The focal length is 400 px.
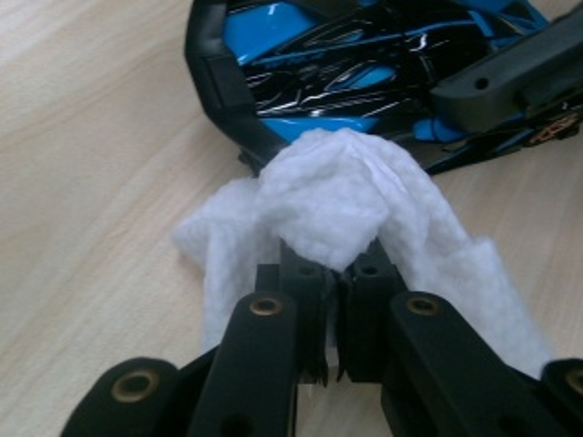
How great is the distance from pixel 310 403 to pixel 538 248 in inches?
3.68

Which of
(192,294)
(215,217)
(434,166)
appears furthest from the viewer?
(434,166)

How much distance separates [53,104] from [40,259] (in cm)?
5.2

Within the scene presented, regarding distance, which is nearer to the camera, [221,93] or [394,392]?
[394,392]

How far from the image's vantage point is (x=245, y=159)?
0.410 ft

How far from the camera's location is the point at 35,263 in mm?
105

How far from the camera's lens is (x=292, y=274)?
0.226ft

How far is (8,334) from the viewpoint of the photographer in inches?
3.85

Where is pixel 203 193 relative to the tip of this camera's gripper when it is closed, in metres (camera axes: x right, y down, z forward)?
(-0.035, -0.015, 0.008)

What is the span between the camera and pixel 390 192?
84 mm

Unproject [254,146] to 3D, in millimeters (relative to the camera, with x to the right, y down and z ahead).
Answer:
(-9, -18, 96)

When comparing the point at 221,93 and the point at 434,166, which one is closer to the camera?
the point at 221,93

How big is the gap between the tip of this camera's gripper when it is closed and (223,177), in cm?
3.7

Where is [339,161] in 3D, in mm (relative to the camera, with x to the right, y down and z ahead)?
(10, -12, 80)

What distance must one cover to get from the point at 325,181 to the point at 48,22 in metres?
0.12

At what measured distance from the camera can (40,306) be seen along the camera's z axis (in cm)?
10.2

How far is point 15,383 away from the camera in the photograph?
0.309 ft

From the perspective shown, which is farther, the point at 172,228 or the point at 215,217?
the point at 172,228

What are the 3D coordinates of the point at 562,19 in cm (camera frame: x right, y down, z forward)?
(6.4, -4.7, 9.3)

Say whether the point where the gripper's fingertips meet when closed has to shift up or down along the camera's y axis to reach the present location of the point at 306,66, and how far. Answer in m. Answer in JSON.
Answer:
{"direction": "up", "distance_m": 0.051}

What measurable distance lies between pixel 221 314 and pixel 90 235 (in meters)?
0.06

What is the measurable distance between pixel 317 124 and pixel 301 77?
1.5 cm

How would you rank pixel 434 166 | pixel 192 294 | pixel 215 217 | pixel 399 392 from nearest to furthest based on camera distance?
pixel 399 392 < pixel 215 217 < pixel 192 294 < pixel 434 166

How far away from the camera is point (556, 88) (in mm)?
97

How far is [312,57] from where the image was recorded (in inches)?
4.46

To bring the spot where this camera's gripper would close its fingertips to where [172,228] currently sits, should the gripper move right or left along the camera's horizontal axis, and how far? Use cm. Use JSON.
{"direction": "left", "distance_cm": 4.3}

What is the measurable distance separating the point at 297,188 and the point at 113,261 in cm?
6.2
